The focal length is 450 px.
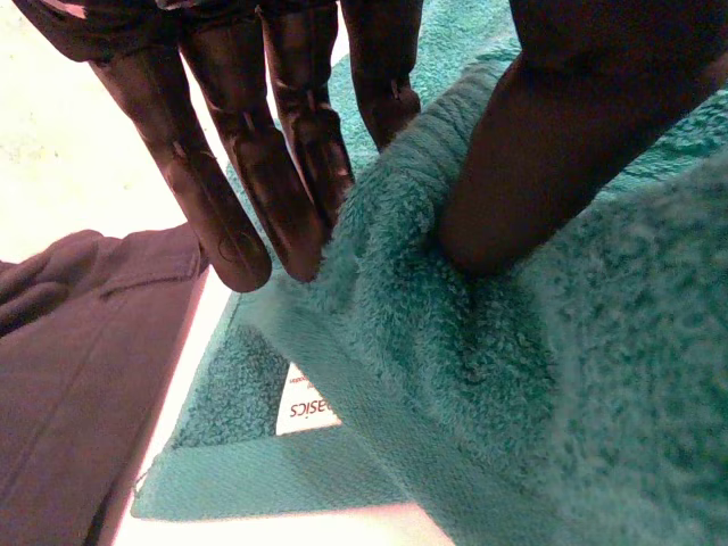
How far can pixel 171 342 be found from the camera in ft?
0.597

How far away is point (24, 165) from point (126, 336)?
0.377 metres

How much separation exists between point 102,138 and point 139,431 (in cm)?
41.8

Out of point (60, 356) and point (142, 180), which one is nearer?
point (60, 356)

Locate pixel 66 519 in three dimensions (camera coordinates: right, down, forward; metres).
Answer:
(-0.090, 0.073, 0.134)

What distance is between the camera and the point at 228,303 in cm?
18.8

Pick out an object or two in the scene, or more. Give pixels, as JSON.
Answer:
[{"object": "towel", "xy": [545, 374]}, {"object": "white label", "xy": [306, 410]}]

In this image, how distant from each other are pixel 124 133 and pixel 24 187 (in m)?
0.111

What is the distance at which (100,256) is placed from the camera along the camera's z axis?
9.63 inches

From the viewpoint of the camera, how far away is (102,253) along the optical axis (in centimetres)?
24.5

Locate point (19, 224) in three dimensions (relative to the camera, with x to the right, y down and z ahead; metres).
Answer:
(-0.359, -0.054, 0.460)

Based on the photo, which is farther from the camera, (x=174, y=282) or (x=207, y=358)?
(x=174, y=282)

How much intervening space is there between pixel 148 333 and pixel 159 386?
0.095 feet

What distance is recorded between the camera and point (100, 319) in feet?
0.655

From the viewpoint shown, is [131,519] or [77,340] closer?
[131,519]

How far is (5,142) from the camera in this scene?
0.429m

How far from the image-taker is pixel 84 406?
163mm

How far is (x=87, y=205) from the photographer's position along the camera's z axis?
0.482m
